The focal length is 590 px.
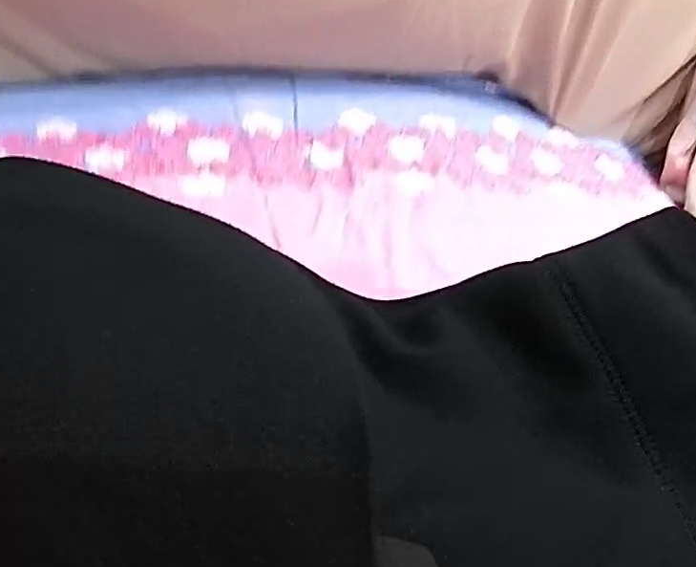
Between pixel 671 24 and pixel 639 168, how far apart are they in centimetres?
21.5

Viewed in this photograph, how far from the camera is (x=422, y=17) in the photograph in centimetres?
57.7

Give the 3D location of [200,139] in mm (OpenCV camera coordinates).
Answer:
(-133, -137, 523)

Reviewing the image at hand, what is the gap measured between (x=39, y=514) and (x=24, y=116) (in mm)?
548

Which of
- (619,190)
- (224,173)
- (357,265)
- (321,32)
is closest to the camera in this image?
(357,265)

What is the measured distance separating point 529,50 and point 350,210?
1.242ft

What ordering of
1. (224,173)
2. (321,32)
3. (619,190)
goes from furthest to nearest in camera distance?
(619,190), (321,32), (224,173)

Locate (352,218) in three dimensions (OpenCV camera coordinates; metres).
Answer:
(0.005, -0.053, 0.475)

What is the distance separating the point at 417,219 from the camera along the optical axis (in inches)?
19.65

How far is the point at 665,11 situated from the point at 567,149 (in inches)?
9.83

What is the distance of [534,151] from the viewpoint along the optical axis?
682 mm

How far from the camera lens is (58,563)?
6.2 centimetres

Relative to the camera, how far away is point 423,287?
0.428 meters

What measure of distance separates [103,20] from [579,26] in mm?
548

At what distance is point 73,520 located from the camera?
0.222 feet

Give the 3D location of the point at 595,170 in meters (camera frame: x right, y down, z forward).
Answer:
(0.321, -0.148, 0.698)

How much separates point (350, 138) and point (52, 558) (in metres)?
0.557

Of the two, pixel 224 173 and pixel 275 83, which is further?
pixel 275 83

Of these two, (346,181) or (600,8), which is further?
(600,8)

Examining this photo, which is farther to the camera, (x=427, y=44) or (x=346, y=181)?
(x=427, y=44)

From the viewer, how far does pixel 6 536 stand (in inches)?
2.50

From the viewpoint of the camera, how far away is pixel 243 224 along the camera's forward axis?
0.437 metres

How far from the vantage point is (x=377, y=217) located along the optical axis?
0.485m
